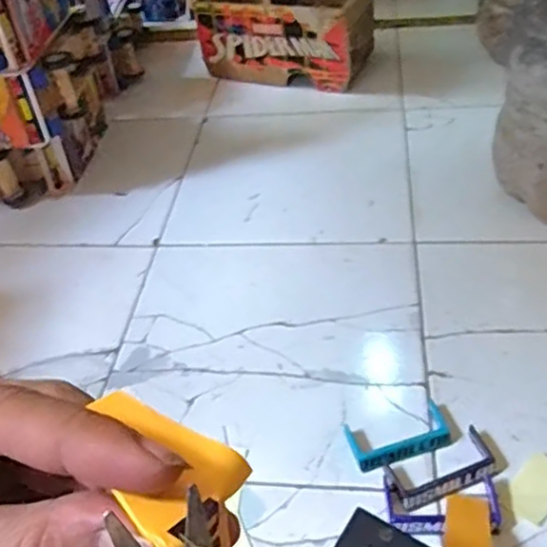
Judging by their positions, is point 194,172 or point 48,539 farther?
point 194,172

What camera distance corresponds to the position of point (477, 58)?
4.501 feet

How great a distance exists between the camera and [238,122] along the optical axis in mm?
1269

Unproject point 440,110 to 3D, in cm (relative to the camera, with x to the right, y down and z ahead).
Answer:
(30.5, -29.7, 118.6)

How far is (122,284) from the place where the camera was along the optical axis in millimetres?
966

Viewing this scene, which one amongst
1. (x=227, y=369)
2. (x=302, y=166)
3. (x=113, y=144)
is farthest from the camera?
(x=113, y=144)

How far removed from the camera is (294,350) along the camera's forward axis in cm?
83.3

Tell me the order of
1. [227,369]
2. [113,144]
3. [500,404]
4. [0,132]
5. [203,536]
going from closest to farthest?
[203,536] → [500,404] → [227,369] → [0,132] → [113,144]

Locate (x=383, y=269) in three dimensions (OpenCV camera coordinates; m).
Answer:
(0.154, -0.006, 0.917)

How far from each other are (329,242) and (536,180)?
0.967 feet

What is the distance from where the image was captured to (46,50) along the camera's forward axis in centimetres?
101.8

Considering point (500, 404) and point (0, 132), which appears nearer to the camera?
point (500, 404)

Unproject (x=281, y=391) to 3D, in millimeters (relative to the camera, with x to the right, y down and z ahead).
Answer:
(9, 140, 789)

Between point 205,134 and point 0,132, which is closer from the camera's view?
point 0,132

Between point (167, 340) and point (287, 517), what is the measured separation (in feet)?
0.994

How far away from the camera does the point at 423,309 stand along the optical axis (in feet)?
2.823

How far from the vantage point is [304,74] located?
1291 mm

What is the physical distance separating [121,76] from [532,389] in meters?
1.032

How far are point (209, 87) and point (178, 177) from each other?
323 millimetres

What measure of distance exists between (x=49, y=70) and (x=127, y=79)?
1.393ft

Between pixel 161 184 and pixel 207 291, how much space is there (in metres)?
0.300

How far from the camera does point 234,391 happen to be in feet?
2.625

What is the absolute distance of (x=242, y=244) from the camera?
0.987 meters
